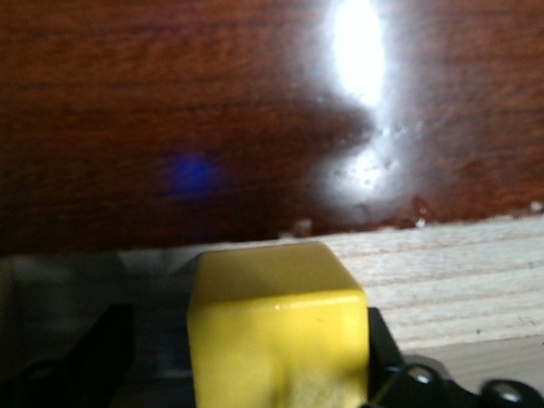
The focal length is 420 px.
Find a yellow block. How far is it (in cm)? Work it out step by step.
Location: (277, 315)
Edge pixels: (189, 334), (367, 334)
Apparent size = 367 − 189 = 178 px
True size ≈ 5.2 cm
Depth = focal length × true size / apparent size = 420 × 5.2 / 178 = 12.3 cm
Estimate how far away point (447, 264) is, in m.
0.188
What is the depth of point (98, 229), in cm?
10.0
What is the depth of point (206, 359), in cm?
11.9
